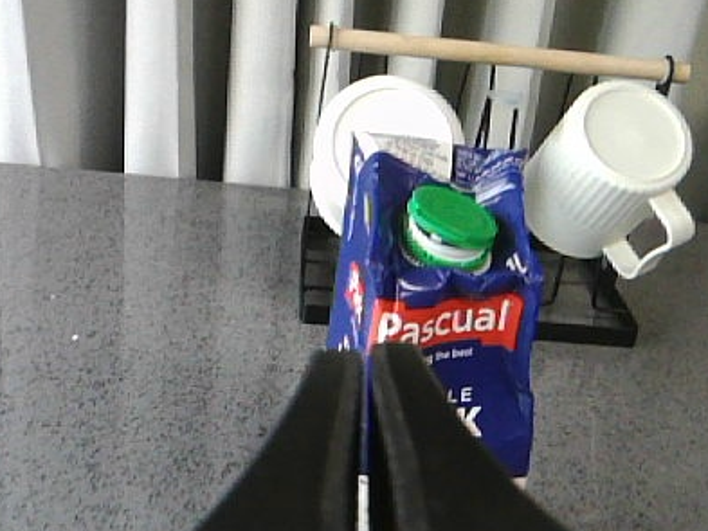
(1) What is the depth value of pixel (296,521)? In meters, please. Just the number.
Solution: 0.076
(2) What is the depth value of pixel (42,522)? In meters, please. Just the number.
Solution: 0.410
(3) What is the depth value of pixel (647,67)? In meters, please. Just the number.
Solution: 0.541
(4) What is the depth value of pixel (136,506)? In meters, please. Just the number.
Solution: 0.423
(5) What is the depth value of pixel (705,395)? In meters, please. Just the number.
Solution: 0.547
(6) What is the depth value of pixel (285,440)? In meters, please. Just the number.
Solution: 0.090
